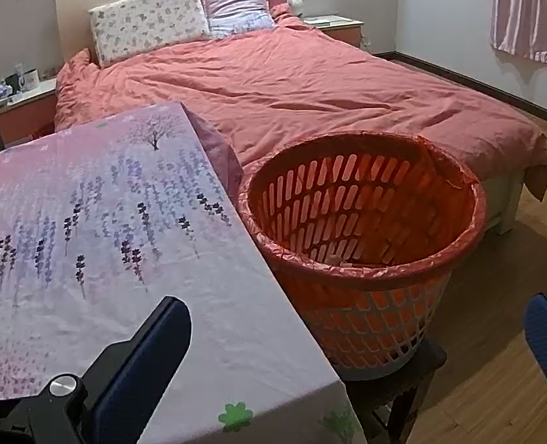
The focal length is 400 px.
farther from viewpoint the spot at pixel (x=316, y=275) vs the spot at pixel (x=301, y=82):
The spot at pixel (x=301, y=82).
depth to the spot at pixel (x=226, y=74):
1.65 metres.
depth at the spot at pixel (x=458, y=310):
1.11 metres.
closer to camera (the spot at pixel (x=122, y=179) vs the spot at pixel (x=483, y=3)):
The spot at pixel (x=122, y=179).
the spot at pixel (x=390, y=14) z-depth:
2.94 metres.
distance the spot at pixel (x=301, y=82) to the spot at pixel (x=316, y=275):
1.27 metres.
